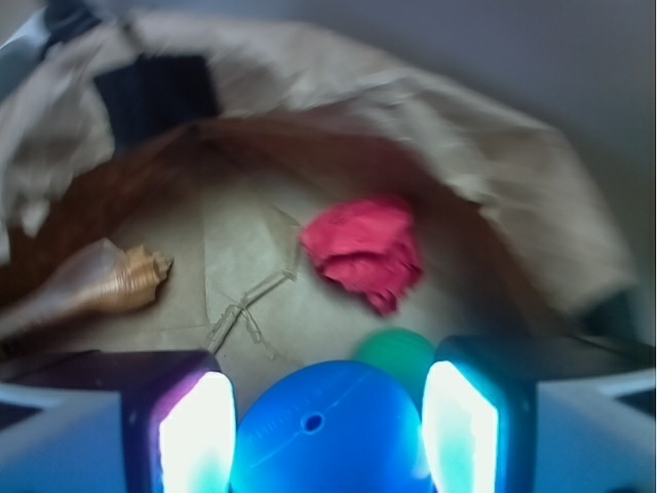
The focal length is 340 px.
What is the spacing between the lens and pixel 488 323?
0.176 meters

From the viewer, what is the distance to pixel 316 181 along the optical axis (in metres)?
0.187

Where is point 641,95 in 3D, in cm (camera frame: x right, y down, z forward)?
(23.8, -11.3, 21.2)

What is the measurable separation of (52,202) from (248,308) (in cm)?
9.9

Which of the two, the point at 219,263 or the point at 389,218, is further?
the point at 219,263

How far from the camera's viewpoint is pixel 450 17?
0.225 meters

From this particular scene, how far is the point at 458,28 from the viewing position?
0.732 feet

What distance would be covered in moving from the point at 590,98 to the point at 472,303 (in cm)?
17.2

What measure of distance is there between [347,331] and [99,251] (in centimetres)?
12.7

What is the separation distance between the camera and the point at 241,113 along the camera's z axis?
0.375 feet

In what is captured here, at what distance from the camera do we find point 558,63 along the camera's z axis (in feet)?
0.713

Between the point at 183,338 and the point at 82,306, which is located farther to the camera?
the point at 183,338

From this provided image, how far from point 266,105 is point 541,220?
0.093m

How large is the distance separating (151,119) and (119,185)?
0.098 meters

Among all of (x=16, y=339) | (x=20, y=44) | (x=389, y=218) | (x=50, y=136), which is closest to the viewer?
(x=50, y=136)

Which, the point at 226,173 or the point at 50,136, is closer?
the point at 50,136

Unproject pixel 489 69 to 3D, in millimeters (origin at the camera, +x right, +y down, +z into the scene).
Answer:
(118, -122, 216)

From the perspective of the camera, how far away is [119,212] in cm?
18.7

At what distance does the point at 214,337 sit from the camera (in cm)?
17.3

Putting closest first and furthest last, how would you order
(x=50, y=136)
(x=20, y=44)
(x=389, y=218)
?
(x=50, y=136)
(x=389, y=218)
(x=20, y=44)

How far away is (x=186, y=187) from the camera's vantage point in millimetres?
192

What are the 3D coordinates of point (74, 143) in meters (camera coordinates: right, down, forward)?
(-0.077, -0.035, 0.105)

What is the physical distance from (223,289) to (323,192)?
7.5 cm
